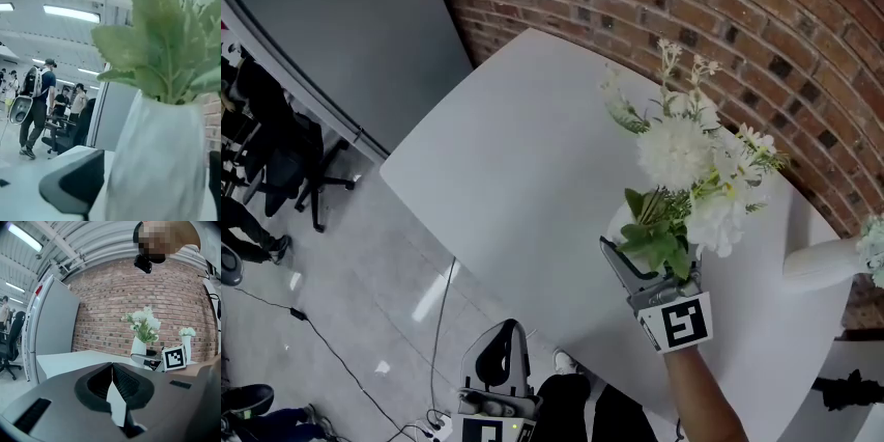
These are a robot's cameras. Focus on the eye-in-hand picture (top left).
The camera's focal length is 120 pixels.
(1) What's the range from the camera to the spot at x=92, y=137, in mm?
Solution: 937 mm.
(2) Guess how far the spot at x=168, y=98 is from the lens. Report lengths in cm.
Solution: 7.1 cm.
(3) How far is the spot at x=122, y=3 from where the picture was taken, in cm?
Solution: 156.8 cm.
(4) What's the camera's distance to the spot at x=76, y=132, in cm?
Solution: 167.2 cm.
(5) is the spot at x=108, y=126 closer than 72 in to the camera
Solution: Yes.
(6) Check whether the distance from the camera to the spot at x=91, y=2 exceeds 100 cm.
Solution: Yes.
